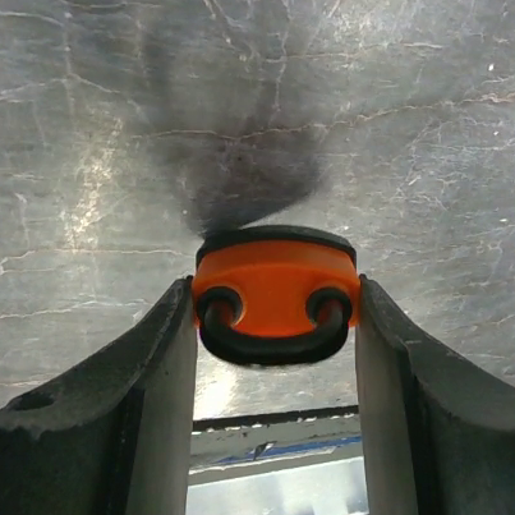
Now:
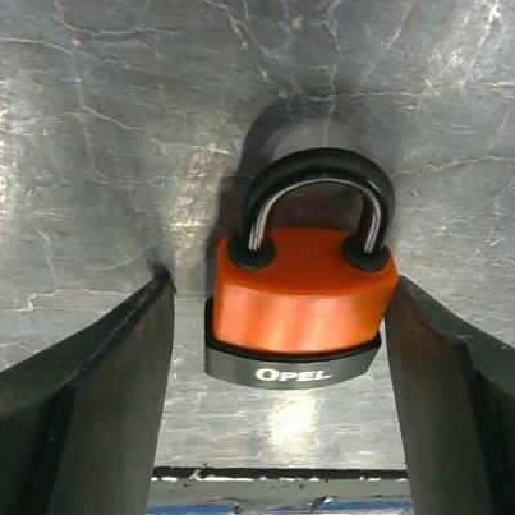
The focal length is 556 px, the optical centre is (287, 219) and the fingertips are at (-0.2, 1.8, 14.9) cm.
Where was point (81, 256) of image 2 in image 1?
[55, 216]
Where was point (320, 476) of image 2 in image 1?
[262, 421]
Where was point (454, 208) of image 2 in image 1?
[380, 153]
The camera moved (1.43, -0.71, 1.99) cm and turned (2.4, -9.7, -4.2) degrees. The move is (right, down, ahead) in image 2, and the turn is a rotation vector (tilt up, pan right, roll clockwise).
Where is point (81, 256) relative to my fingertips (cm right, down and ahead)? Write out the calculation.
Match in image 1: (55, 216)
Lens distortion: small
Corrected for the turn = (55, 216) rotated by (-2.4, 9.7, 4.2) degrees = (159, 226)
Shift in x = 159 - 81 = 78 px
Pixels from centre = 159 - 287 = -128 px
Depth = (focal length × move right - pixels from centre × move ahead) / shift = (556 × 1.43 - (-128) × 1.99) / 78 = (795.08 - (-254.72)) / 78 = 1049.8 / 78 = 13.5 cm
Right of the camera = (x - centre x) × depth / focal length = (81 - 287) × 13.5 / 556 = -5.0 cm
Down from the camera = (y - centre y) × depth / focal length = (256 - 219) × 13.5 / 556 = 0.9 cm
From the fingertips = (right, down, depth) - fingertips = (-5.0, 0.9, 13.5) - (-0.2, 1.8, 14.9) = (-4.8, -0.9, -1.4) cm
Between the fingers? maybe
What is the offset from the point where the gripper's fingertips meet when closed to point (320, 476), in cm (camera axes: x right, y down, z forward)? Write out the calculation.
Match in image 1: (262, 421)
Lens distortion: small
Corrected for the turn = (262, 421) rotated by (-2.4, 9.7, 4.2) degrees = (341, 450)
Shift in y = 450 - 476 = -26 px
Pixels from centre = 450 - 219 = 231 px
Depth = (focal length × move down - pixels from centre × move ahead) / shift = (556 × (-0.71) - 231 × 1.99) / (-26) = (-394.76 - 459.69) / (-26) = -854.45 / (-26) = 32.9 cm
Right of the camera = (x - centre x) × depth / focal length = (320 - 287) × 32.9 / 556 = 2.0 cm
Down from the camera = (y - centre y) × depth / focal length = (476 - 219) × 32.9 / 556 = 15.2 cm
From the fingertips = (right, down, depth) - fingertips = (2.0, 15.2, 32.9) - (-0.2, 1.8, 14.9) = (2.2, 13.4, 18.0) cm
Between the fingers? no
